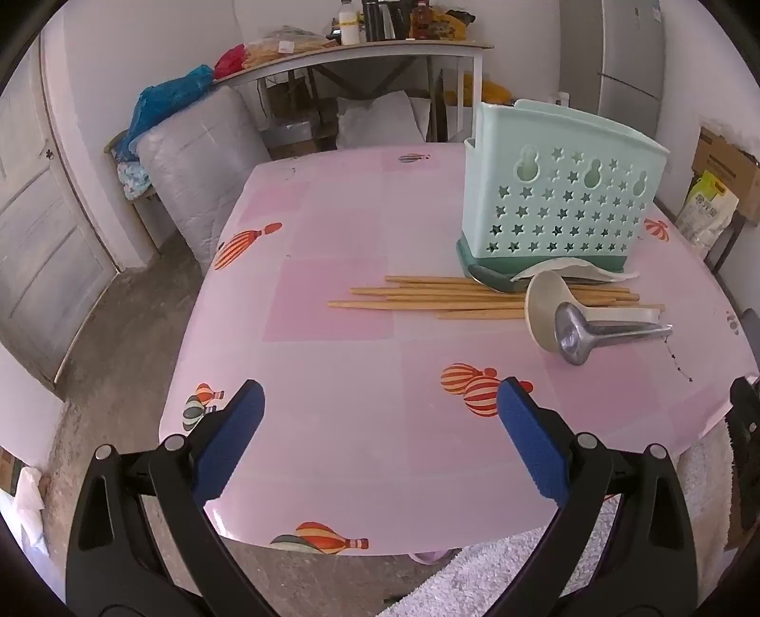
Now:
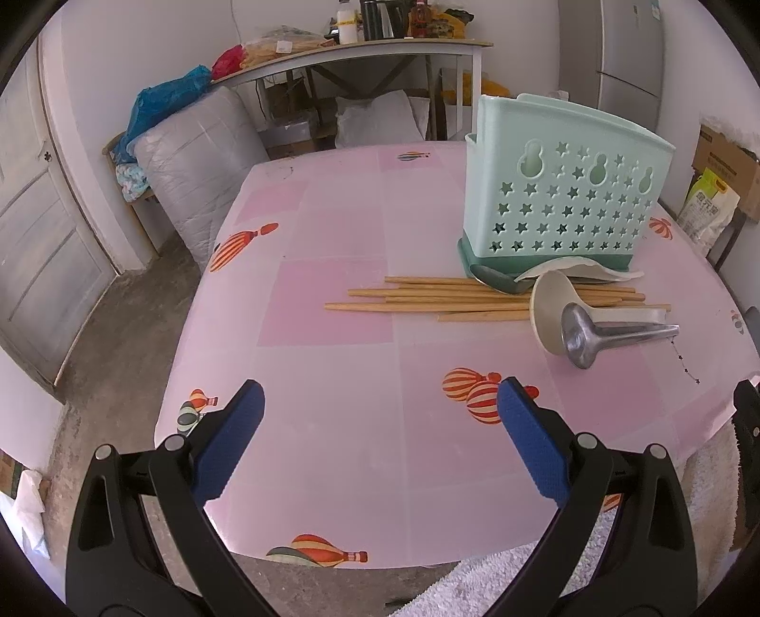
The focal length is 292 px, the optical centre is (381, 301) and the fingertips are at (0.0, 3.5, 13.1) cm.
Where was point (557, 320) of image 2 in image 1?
[551, 318]
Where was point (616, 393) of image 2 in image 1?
[609, 389]
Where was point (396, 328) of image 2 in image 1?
[397, 325]
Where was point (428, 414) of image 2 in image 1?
[427, 408]
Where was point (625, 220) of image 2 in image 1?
[619, 223]
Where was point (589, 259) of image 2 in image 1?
[583, 260]
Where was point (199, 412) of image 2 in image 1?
[205, 406]
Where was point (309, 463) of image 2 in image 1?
[313, 453]
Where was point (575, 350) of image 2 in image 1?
[569, 347]
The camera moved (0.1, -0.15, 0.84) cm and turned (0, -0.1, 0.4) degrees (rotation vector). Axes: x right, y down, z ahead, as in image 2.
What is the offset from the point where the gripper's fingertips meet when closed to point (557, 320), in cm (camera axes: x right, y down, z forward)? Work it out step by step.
Match in image 1: (551, 318)
Lens distortion: too large to triangulate
Estimated depth ≈ 16.9 cm
Right of the camera ≈ 11.7 cm
Down from the camera ≈ 1.2 cm
From the fingertips = (right, down, depth) − fingertips = (11.7, 1.2, 16.9) − (0.0, 3.5, 13.1) = (11.7, -2.3, 3.8) cm
Between the fingers? no
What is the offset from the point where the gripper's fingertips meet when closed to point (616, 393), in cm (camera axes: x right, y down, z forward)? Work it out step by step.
Match in image 1: (609, 389)
Lens distortion: too large to triangulate
Estimated depth ≈ 14.4 cm
Right of the camera ≈ 16.1 cm
Down from the camera ≈ 6.3 cm
From the fingertips = (right, down, depth) − fingertips = (16.1, 6.3, 14.4) − (0.0, 3.5, 13.1) = (16.1, 2.8, 1.3) cm
Between the fingers? no
